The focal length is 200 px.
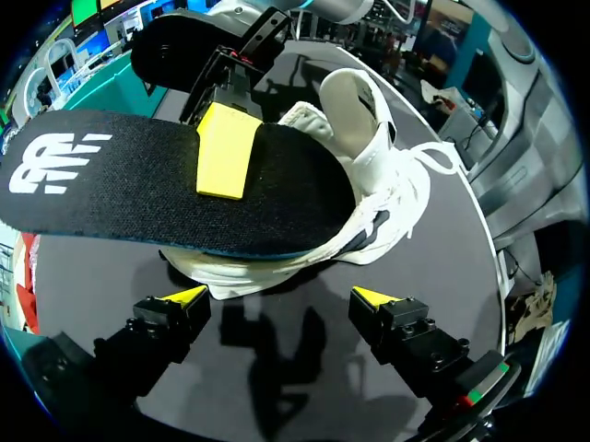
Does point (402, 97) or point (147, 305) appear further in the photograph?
point (402, 97)

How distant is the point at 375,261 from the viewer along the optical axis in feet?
0.652

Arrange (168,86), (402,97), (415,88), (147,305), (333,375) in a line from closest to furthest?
(147,305) → (168,86) → (333,375) → (402,97) → (415,88)

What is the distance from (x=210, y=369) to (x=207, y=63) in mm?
266

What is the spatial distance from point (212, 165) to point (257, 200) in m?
0.026

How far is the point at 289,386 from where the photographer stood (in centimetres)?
13.9

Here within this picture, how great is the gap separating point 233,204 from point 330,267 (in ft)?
0.468

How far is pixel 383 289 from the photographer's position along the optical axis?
0.185 metres

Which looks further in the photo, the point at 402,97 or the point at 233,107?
the point at 402,97

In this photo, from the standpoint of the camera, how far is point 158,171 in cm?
6.4

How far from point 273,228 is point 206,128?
5.5cm

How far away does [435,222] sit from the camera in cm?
22.6

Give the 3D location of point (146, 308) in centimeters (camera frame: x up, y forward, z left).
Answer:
(-3.8, 6.0, 6.0)

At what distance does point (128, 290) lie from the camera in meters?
0.164

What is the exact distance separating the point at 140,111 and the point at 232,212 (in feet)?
1.175

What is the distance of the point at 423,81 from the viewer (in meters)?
1.350

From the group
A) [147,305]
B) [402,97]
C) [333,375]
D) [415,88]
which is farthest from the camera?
[415,88]

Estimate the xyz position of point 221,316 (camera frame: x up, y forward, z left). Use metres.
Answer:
(-0.096, 0.167, 0.065)

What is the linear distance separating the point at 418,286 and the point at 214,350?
23.9 centimetres

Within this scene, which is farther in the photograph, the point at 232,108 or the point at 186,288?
the point at 186,288

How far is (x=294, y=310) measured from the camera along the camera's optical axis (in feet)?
0.573

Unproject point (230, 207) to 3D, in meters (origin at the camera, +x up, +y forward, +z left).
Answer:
(0.005, 0.081, 0.024)

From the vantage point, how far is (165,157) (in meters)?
0.067
